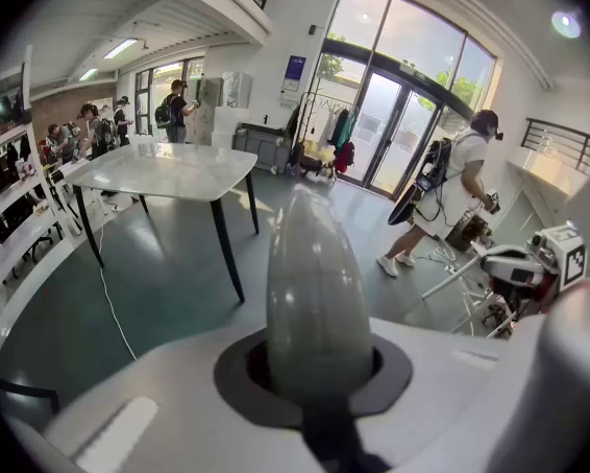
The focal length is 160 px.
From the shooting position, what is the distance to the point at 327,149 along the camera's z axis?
8.892 feet

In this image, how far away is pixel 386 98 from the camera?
204.3 cm

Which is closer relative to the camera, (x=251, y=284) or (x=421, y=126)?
(x=251, y=284)

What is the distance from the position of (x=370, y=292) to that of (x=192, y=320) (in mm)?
1291

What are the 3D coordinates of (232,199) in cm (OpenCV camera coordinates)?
(-71.8, -42.0, 173.4)

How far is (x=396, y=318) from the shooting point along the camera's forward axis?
40.93 inches

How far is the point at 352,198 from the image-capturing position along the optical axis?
2606mm

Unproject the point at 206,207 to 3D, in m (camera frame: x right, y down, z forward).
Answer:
(-0.927, -0.305, 1.529)

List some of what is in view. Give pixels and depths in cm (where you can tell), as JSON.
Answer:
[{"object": "white-topped table", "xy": [180, 165], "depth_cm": 58.3}, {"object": "backpack", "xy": [436, 163]}]

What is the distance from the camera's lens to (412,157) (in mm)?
2496

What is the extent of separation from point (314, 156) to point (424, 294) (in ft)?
9.34

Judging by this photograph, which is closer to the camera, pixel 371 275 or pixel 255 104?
pixel 371 275

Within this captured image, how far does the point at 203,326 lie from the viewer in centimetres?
74.5

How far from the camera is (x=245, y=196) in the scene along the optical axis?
72.45 inches

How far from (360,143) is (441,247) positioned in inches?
97.85

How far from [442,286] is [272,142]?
2.99 m

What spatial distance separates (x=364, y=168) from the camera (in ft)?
9.63

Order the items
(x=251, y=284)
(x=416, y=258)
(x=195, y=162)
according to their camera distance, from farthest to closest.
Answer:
(x=416, y=258)
(x=251, y=284)
(x=195, y=162)
